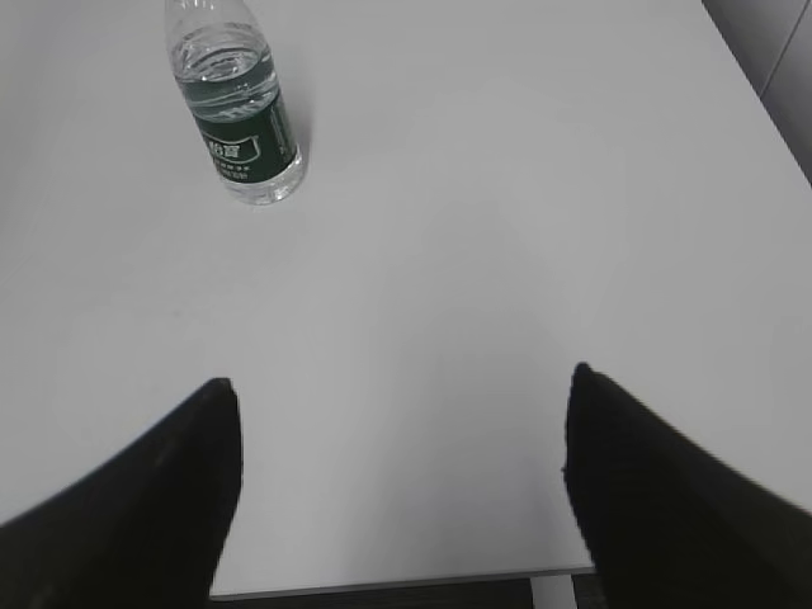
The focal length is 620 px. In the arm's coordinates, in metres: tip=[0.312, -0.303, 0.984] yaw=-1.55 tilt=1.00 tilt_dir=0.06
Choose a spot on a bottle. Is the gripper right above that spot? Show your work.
Bottle: pixel (221, 62)
Spot straight below the gripper: (422, 572)
Gap right in the picture ≈ -0.106 m
Gap up in the picture ≈ 0.255 m
Picture right, in the arm's axes = (cos(yaw), sin(yaw)) = (cos(-1.55), sin(-1.55)) = (0.021, -1.000)
Picture up, in the arm's axes = (-sin(yaw), cos(yaw)) = (1.000, 0.021)
Move = gap right × picture right + gap up × picture up = -0.106 × (0.021, -1.000) + 0.255 × (1.000, 0.021) = (0.253, 0.111) m
Target = tip + move = (0.312, -0.303) + (0.253, 0.111) = (0.565, -0.192) m
Distance to move = √(0.253² + 0.111²) = 0.276 m
Lined up (within 0.02 m)? 0.276 ≥ 0.02, so no
